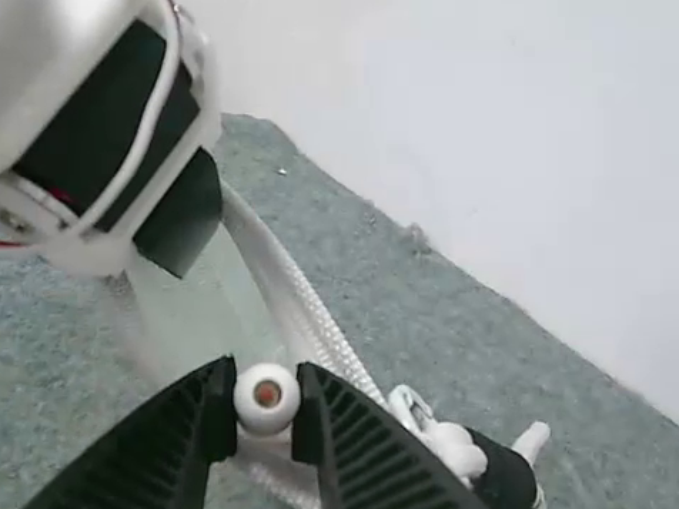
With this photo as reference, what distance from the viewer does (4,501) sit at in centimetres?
25.4

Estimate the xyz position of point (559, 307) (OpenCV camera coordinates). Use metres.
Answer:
(0.156, 0.037, 0.466)

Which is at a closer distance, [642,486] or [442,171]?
[642,486]

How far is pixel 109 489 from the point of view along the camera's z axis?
3.46 inches

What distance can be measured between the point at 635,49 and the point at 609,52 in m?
0.015

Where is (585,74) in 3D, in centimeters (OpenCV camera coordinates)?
(15.8, -11.6, 42.2)

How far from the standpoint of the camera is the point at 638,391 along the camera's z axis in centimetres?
43.2

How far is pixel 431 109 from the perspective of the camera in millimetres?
511

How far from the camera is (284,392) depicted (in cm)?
12.4

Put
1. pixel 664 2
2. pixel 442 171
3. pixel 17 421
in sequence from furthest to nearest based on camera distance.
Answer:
pixel 442 171 > pixel 664 2 > pixel 17 421

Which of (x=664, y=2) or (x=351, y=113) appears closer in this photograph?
(x=664, y=2)

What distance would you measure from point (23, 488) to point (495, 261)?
354 mm

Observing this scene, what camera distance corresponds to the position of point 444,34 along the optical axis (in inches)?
19.23

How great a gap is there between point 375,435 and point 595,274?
38.0 cm

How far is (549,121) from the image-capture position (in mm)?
446

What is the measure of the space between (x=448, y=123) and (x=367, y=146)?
0.284ft

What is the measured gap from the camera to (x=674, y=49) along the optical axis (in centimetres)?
38.2

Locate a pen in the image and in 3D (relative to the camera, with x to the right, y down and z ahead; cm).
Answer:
[267,389], at (-1.4, 2.7, 12.6)
